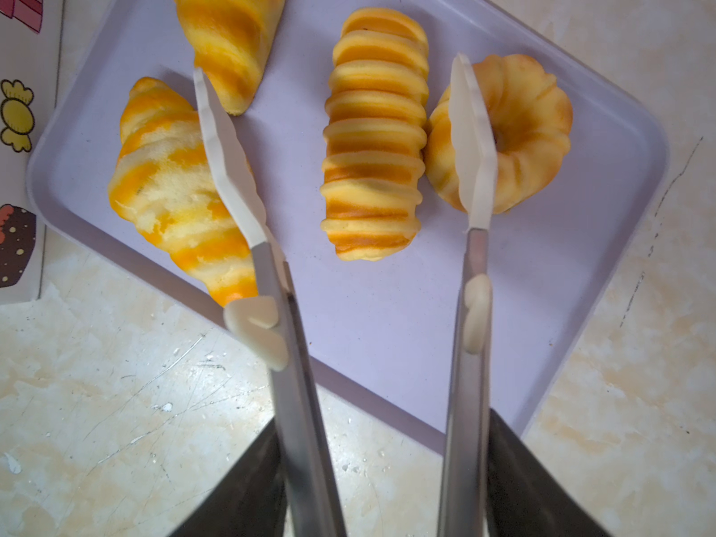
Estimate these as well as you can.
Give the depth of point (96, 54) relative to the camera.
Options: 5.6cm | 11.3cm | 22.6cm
22.6cm
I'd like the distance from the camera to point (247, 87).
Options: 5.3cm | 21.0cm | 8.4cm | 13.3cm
21.0cm
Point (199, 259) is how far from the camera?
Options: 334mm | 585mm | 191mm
191mm
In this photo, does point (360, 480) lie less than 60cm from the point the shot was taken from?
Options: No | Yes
Yes
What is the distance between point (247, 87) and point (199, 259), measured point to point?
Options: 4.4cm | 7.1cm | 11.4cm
11.4cm
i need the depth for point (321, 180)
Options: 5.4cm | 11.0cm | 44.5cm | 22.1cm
22.1cm
